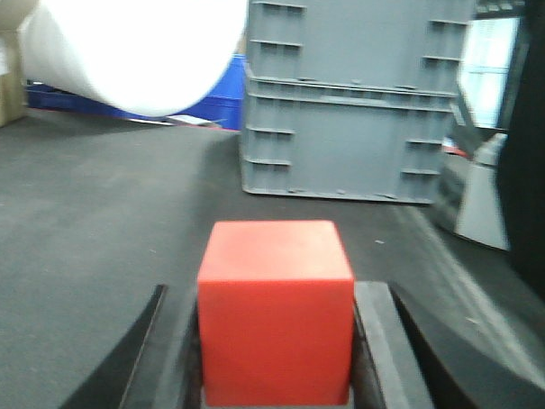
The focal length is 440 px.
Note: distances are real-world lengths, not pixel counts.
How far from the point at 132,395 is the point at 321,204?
843mm

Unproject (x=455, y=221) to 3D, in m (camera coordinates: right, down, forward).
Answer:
(0.361, 0.033, 0.887)

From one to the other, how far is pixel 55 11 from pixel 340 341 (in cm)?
125.9

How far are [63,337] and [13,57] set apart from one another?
1.104 metres

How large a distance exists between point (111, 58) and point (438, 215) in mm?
954

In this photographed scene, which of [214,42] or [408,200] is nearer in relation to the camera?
[408,200]

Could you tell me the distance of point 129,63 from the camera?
128.5 cm

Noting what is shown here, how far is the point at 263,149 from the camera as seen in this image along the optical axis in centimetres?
86.4

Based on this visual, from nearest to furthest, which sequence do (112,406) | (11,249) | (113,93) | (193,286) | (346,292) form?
(112,406)
(346,292)
(193,286)
(11,249)
(113,93)

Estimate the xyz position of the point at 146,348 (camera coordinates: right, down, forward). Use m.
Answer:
(-0.024, 0.028, 0.087)

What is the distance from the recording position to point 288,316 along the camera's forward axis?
9.7 cm

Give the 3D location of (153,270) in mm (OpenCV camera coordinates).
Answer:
(-161, 90, 606)

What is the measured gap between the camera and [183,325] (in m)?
0.105

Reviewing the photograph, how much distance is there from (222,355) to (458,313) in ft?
1.834

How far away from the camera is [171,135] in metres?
1.340

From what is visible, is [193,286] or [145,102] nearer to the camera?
[193,286]

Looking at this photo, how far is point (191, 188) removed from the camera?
3.048 ft

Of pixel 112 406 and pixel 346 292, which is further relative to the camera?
pixel 346 292

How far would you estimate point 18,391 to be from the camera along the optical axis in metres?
0.392

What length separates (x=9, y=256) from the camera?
60.7 centimetres

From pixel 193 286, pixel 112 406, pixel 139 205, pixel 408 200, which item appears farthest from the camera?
pixel 408 200

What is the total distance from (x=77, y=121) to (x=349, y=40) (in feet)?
3.163

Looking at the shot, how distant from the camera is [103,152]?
1111 mm
